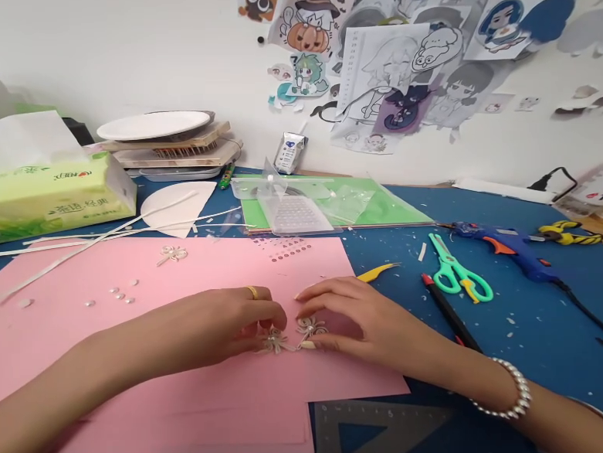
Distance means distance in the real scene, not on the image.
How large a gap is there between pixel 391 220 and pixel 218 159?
12.26 inches

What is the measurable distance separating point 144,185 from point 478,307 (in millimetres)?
533

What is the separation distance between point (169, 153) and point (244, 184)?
0.15 meters

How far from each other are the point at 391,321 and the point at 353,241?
175 mm

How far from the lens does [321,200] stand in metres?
0.41

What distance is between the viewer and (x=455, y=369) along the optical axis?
179 mm

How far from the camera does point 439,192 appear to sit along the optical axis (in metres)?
0.56

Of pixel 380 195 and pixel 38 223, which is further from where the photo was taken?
pixel 380 195

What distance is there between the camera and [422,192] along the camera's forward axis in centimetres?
56.6

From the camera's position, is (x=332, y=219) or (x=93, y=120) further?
(x=93, y=120)

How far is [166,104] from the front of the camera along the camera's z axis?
23.38 inches

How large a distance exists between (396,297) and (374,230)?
0.13 meters

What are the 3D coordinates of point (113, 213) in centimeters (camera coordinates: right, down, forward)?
(-23.5, -2.3, 28.2)

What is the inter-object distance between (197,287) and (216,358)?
0.370 feet

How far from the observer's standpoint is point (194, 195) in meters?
0.38

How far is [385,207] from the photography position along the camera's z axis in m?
0.43

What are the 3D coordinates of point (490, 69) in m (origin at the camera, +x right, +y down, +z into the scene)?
(0.313, -0.351, 0.429)

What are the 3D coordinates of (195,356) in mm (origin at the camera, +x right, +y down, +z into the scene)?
(-63, 102, 142)

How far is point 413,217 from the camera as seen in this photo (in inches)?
16.49

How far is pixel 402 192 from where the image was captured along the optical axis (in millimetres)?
565
